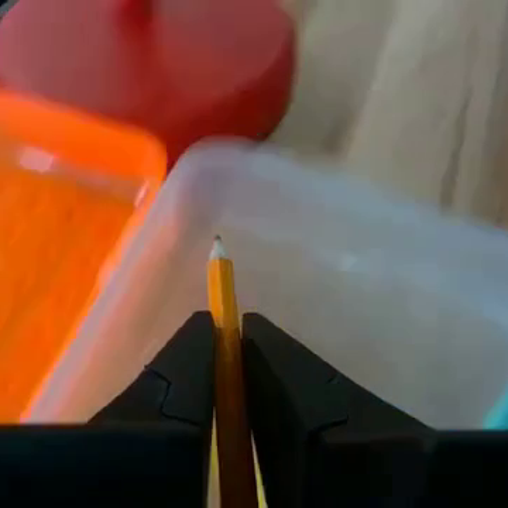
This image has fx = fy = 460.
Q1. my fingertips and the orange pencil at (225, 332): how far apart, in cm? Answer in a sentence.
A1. From the fingertips, the distance to the orange pencil at (225, 332) comes to 1.3 centimetres.

